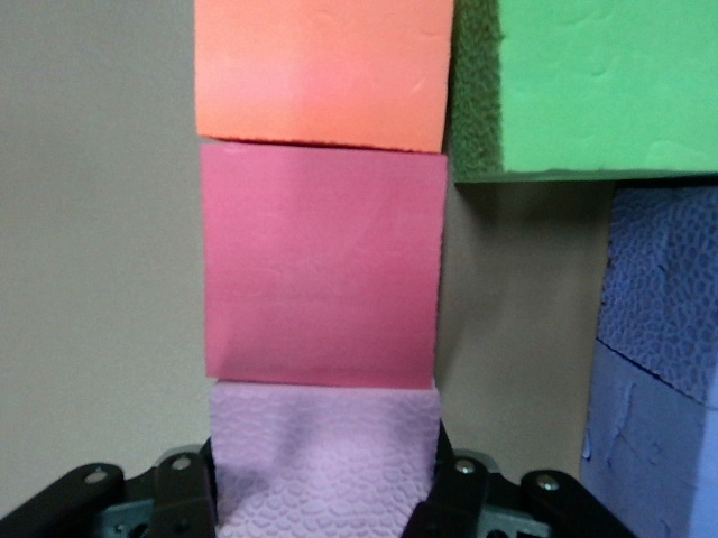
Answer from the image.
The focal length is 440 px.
The image puts the spot at pixel [406, 70] at a depth of 3.9 in.
Between the spot at pixel [580, 247] and the spot at pixel [251, 349], the lens is nearest to the spot at pixel [251, 349].
The orange block at pixel [325, 67] sits 3.9 in from the camera.
The camera is separated from the red block at pixel [320, 265] by 4.2 in.
The pink block at pixel [325, 460] is at a depth of 4.5 in.
